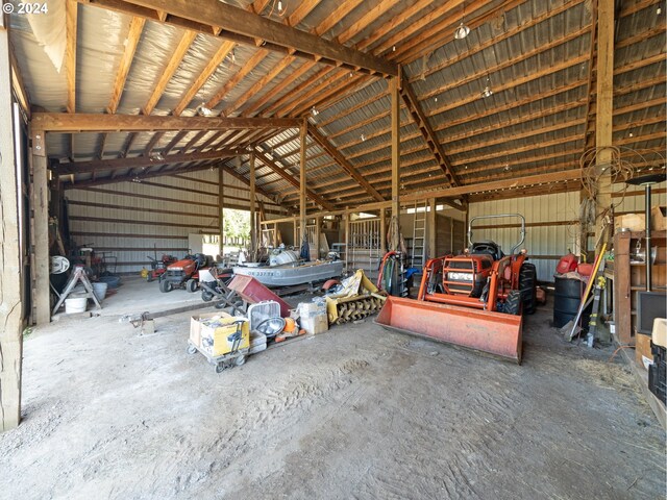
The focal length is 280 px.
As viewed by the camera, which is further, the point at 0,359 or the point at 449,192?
the point at 449,192

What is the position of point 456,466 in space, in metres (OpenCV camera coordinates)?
(0.72, 1.27, 1.64)

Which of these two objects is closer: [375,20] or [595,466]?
[595,466]

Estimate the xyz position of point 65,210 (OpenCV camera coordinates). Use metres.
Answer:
(-8.70, -1.27, 9.05)

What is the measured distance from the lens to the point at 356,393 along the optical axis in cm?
248

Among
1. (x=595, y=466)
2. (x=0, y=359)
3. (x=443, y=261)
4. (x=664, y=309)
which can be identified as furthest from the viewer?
(x=443, y=261)

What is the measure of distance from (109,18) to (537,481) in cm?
596

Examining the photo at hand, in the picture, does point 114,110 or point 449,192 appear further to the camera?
point 449,192

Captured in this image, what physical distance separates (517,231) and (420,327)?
8922 mm

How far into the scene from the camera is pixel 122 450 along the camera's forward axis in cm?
178

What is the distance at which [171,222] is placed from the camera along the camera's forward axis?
12875 mm

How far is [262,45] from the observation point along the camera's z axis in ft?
13.7

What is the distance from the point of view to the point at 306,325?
4.13 m

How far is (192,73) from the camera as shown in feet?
16.2

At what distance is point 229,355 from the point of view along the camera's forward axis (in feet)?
9.64

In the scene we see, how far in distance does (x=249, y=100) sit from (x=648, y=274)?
7464 mm

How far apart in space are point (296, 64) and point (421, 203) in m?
6.74

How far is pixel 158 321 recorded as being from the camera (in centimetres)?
479

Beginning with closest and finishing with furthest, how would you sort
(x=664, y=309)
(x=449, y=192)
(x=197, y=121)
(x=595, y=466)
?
(x=595, y=466), (x=664, y=309), (x=197, y=121), (x=449, y=192)

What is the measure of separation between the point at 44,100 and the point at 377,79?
6.65m

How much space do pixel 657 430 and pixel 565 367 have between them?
3.53 ft

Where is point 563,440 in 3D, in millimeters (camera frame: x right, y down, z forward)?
(1530, 1266, 1860)

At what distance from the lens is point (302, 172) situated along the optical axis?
928 centimetres
